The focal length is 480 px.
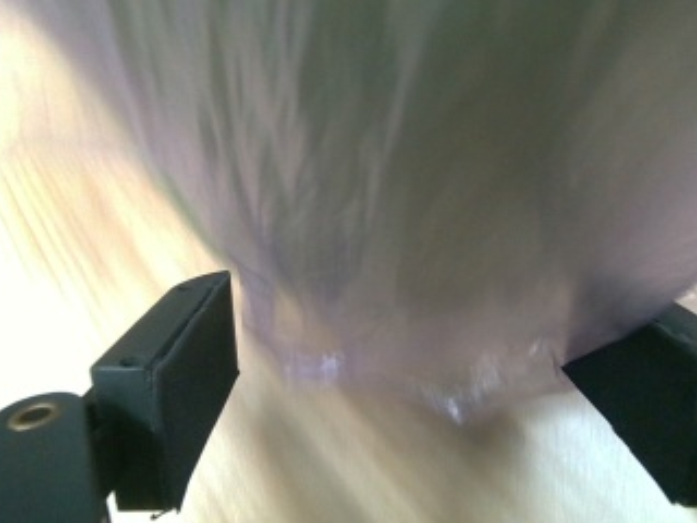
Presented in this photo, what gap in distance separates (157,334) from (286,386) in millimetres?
56

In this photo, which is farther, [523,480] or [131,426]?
[523,480]

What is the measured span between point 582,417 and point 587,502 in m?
0.019

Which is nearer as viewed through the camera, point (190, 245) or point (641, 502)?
point (641, 502)

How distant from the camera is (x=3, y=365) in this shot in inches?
4.82

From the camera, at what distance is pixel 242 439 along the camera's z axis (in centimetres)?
11.4

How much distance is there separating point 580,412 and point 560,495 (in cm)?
2.0

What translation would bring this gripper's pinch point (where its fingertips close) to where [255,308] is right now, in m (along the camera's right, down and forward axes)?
(-0.033, 0.005, 0.002)

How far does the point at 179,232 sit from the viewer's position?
0.140 meters

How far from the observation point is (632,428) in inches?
2.97

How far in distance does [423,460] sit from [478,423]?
0.65 inches

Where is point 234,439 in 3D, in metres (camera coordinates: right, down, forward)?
(-0.027, 0.043, 0.114)

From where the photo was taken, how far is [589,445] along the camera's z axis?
113mm

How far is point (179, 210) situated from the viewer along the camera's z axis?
14.1 cm

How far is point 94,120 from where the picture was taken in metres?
0.169

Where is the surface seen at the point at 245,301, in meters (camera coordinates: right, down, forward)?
(-0.025, 0.010, 0.116)

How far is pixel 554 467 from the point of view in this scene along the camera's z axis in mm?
111

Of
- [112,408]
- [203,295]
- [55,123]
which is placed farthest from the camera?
[55,123]

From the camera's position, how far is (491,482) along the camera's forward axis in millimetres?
109

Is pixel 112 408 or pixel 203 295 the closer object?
pixel 112 408

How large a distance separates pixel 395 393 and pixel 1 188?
14.0 cm

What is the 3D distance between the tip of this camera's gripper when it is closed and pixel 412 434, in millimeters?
36

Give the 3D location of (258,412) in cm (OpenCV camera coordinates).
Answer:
(-2.2, 3.7, 11.7)

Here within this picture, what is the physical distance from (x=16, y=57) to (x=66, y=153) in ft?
0.188

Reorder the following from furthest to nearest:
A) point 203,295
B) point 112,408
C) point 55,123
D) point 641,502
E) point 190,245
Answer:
point 55,123
point 190,245
point 641,502
point 203,295
point 112,408

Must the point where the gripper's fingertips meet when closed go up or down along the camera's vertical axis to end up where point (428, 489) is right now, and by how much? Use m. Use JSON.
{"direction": "down", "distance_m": 0.046}

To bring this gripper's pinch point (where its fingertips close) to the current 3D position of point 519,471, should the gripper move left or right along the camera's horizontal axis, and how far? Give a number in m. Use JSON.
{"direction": "right", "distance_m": 0.029}
